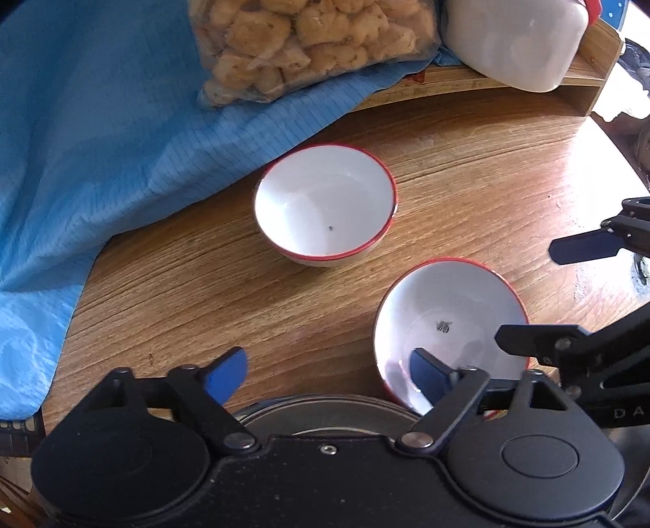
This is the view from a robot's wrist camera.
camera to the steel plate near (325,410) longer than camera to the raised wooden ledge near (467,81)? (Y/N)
N
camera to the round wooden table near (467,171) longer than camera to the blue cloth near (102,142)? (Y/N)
Y
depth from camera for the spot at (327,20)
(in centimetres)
About 11.5 centimetres from the camera.
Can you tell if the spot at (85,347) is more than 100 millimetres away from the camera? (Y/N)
Y
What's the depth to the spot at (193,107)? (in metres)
Roughly 0.166 metres.
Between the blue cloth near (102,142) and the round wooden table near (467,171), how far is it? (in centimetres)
Around 28.5 centimetres, point to point.
